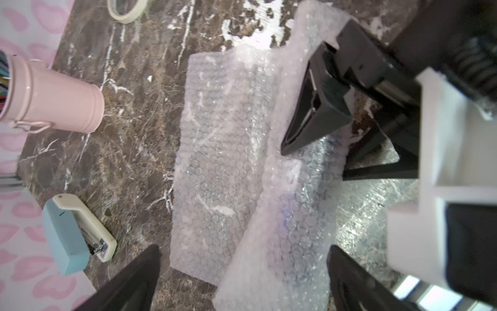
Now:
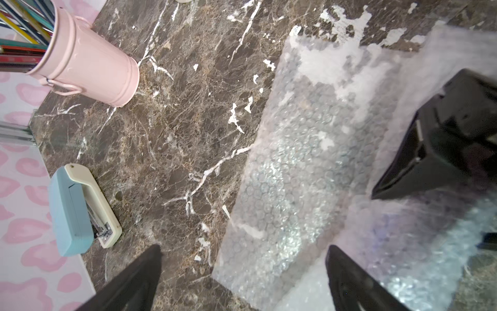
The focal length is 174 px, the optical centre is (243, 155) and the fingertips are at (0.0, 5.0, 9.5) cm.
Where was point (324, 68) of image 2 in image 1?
[255, 52]
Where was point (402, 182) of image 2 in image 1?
[303, 134]
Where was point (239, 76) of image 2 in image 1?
[188, 76]
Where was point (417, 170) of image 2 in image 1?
[314, 120]
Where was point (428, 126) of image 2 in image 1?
[320, 74]
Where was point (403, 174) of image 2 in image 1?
[303, 126]
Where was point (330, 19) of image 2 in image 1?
[252, 7]
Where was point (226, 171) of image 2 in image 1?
[193, 164]
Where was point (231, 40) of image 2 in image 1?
[175, 47]
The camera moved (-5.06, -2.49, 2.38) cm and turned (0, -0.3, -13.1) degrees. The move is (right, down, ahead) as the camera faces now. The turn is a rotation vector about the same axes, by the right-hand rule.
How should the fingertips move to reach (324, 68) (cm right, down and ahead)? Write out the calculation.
Match in image 1: (255, 52)
Lens distortion: small
With the camera's turn undone = (255, 52) rotated by (0, 0.3, 13.1) degrees = (279, 57)
Parallax in x = 279 - 324 = -45 px
Pixels from centre = 279 - 243 = 36 px
Depth = (focal length * move right - pixels from centre * move ahead) / parallax = (174 * (-5.06) - 36 * 2.38) / (-45) = (-880.44 - 85.68) / (-45) = -966.12 / (-45) = 21.5 cm
Right of the camera ≈ 10.2 cm
Down from the camera ≈ -10.0 cm
From the fingertips = (right, down, depth) - fingertips = (10.2, -10.0, 21.5) - (0.0, 5.0, 9.5) = (10.2, -15.0, 12.0) cm
If I closed now, would that point be between the fingertips? no
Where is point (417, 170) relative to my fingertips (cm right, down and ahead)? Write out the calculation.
Match in image 1: (314, 120)
Lens distortion: small
With the camera's turn undone = (314, 120) rotated by (0, 0.3, 13.1) degrees = (321, 137)
Parallax in x = 321 - 417 = -96 px
Pixels from centre = 321 - 243 = 78 px
Depth = (focal length * move right - pixels from centre * move ahead) / parallax = (174 * (-5.06) - 78 * 2.38) / (-96) = (-880.44 - 185.64) / (-96) = -1066.08 / (-96) = 11.1 cm
Right of the camera = (x - centre x) * depth / focal length = (417 - 243) * 11.1 / 174 = 11.1 cm
Down from the camera = (y - centre y) * depth / focal length = (170 - 155) * 11.1 / 174 = 1.0 cm
From the fingertips = (right, down, depth) - fingertips = (11.1, 1.0, 11.1) - (0.0, 5.0, 9.5) = (11.1, -4.0, 1.6) cm
If I closed now, would that point be between the fingertips? no
